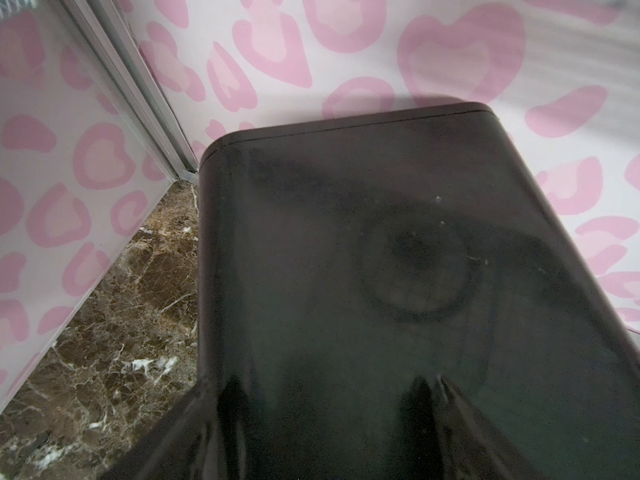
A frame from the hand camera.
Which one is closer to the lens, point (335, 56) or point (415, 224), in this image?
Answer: point (415, 224)
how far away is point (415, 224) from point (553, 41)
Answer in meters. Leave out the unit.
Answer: 0.134
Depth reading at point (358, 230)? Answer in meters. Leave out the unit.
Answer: 0.124
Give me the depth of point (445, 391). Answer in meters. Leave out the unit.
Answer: 0.088
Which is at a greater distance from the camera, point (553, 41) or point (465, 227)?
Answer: point (553, 41)
